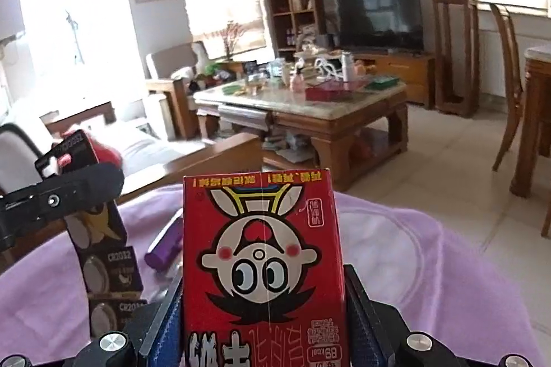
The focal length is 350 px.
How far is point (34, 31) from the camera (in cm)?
250.7
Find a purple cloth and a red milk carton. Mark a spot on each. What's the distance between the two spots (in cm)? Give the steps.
Purple cloth: at (413, 265), depth ≈ 27.8 cm
Red milk carton: at (266, 351), depth ≈ 9.6 cm
Gap across the image ≈ 13.3 cm
Depth gap = 27.8 - 9.6 = 18.2 cm
Total distance = √(gap across the image² + depth gap²) = √(13.3² + 18.2²) = 22.5 cm
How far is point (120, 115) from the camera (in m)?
3.28
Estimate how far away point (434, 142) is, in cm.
219.1
